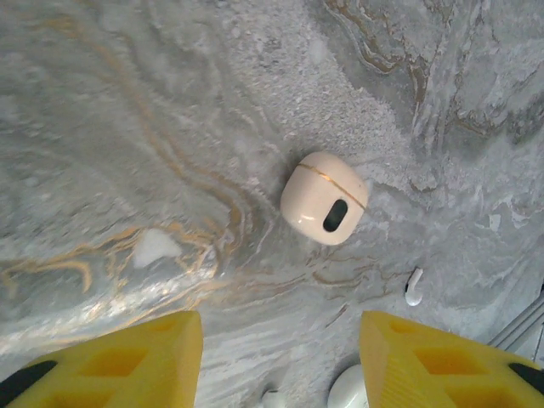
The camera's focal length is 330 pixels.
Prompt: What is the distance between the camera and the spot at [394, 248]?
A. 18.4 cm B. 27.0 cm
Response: B

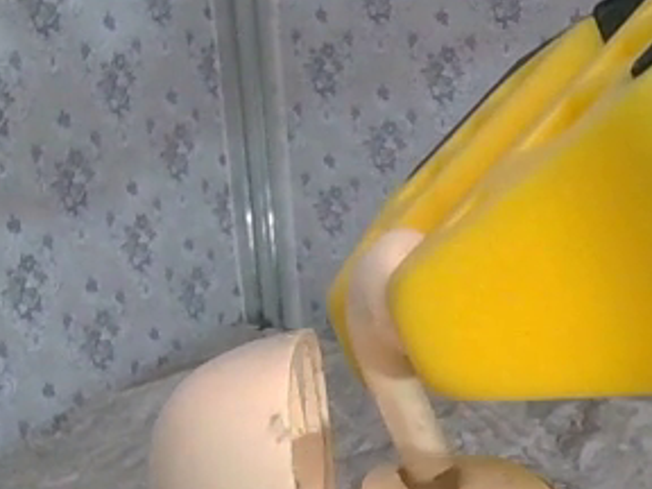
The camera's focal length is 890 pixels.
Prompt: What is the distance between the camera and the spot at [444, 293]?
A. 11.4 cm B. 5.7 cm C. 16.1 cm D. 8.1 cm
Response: D

